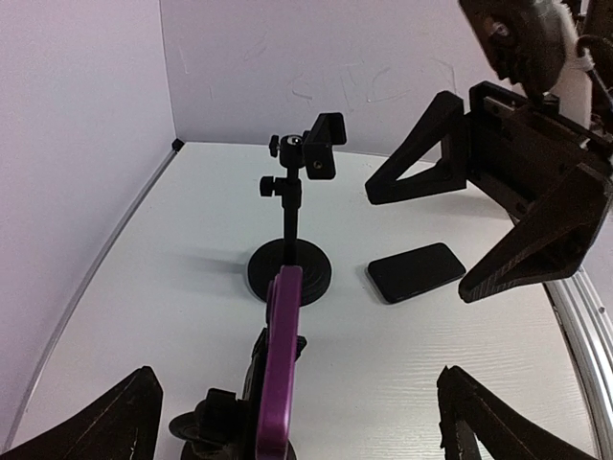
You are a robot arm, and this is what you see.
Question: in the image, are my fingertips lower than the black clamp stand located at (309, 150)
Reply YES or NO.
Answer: YES

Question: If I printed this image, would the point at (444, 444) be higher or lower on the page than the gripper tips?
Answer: lower

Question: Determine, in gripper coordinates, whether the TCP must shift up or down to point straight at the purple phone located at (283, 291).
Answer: up

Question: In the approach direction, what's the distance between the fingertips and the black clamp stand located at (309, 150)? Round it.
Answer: 8 inches

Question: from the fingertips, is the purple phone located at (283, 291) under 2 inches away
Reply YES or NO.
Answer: YES

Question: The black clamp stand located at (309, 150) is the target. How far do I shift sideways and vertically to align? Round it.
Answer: right: 0 inches / up: 1 inch

